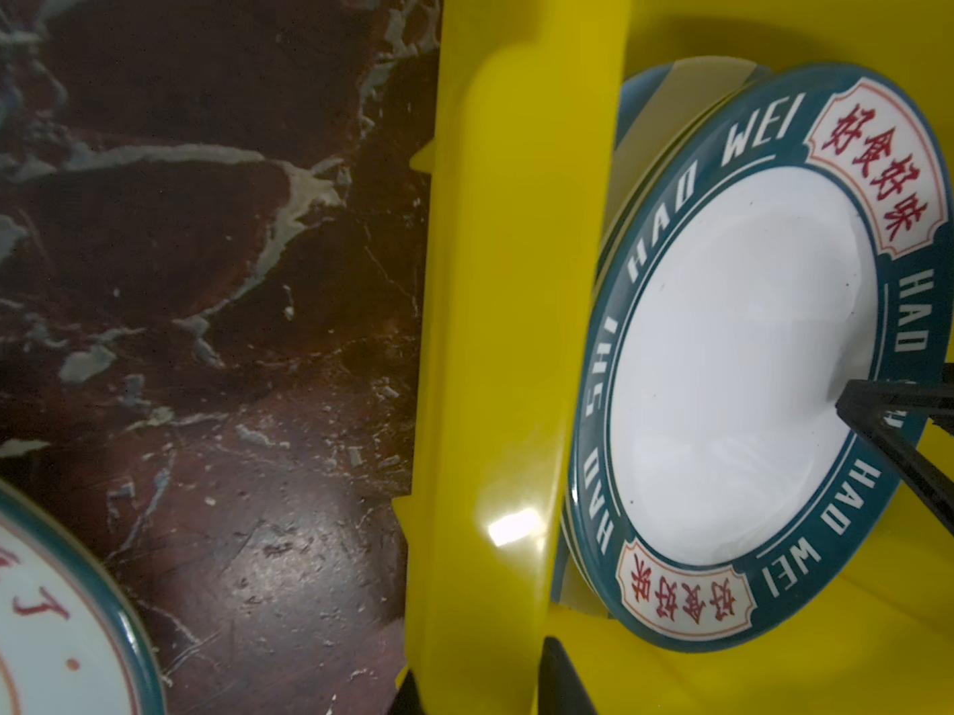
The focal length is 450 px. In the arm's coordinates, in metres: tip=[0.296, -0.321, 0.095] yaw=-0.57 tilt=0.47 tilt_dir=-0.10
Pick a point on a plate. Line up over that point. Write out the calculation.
Plate: at (739, 363)
Going straight down, the gripper lands at: (487, 663)
Error right in the picture ≈ 0.131 m
Error up in the picture ≈ 0.041 m
Picture right, in the arm's axes = (cos(yaw), sin(yaw)) = (cos(-0.57), sin(-0.57)) = (0.842, -0.540)
Picture up, in the arm's axes = (-sin(yaw), cos(yaw)) = (0.540, 0.842)
Move = error right · picture right + error up · picture up = 0.131 · (0.842, -0.540) + 0.041 · (0.540, 0.842) = (0.132, -0.036) m
New position = tip + move = (0.296, -0.321) + (0.132, -0.036) = (0.428, -0.357) m
Distance to move = √(0.132² + (-0.036)²) = 0.137 m
Lined up before the move (within 0.02 m)? 0.137 ≥ 0.02, so no
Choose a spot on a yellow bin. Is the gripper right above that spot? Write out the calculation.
Yellow bin: at (508, 315)
Going straight down, the gripper lands at: (487, 663)
Error right in the picture ≈ -0.003 m
Error up in the picture ≈ 0.068 m
Picture right, in the arm's axes = (cos(yaw), sin(yaw)) = (cos(-0.57), sin(-0.57)) = (0.842, -0.540)
Picture up, in the arm's axes = (-sin(yaw), cos(yaw)) = (0.540, 0.842)
Move = error right · picture right + error up · picture up = -0.003 · (0.842, -0.540) + 0.068 · (0.540, 0.842) = (0.034, 0.059) m
New position = tip + move = (0.296, -0.321) + (0.034, 0.059) = (0.330, -0.262) m
Distance to move = √(0.034² + 0.059²) = 0.068 m
Lined up (within 0.02 m)? 0.068 ≥ 0.02, so no
